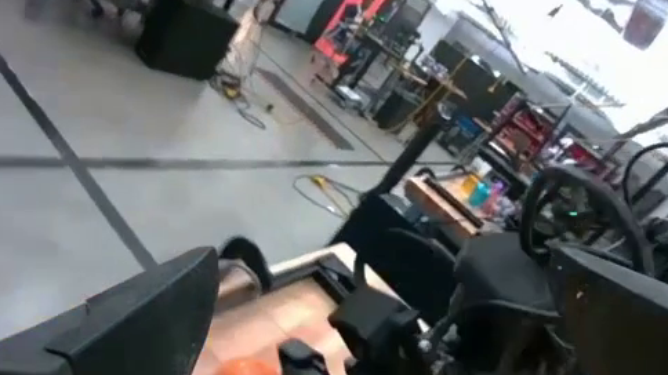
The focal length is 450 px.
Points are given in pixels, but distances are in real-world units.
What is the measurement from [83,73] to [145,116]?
0.430 m

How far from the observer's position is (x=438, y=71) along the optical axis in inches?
203.96

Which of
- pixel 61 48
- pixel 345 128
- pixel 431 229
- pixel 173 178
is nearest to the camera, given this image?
pixel 431 229

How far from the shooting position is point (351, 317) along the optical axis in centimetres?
27.2

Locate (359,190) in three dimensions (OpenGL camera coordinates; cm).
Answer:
(22.6, -3.1, -389.4)

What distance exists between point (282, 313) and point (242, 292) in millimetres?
70

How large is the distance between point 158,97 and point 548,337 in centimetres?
313.4

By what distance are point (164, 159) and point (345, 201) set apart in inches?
58.17

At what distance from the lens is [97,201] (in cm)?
189.8

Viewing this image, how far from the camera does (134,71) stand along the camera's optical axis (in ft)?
10.363

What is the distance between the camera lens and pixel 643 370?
0.076m

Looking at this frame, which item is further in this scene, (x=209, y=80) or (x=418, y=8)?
(x=418, y=8)

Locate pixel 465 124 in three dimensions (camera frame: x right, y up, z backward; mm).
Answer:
(1524, 723, -5120)

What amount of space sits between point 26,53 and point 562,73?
4620mm

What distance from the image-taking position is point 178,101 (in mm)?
3198

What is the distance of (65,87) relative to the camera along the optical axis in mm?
2465

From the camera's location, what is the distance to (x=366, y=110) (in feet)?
18.604

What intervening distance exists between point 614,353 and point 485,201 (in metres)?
2.075

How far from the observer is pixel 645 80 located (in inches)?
166.74

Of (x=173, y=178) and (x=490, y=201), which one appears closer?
(x=490, y=201)

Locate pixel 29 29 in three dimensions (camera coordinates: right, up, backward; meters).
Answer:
(-1.836, 0.954, -2.745)

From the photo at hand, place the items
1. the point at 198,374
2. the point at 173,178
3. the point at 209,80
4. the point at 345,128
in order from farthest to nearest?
1. the point at 345,128
2. the point at 209,80
3. the point at 173,178
4. the point at 198,374

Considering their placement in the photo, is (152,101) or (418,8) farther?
(418,8)
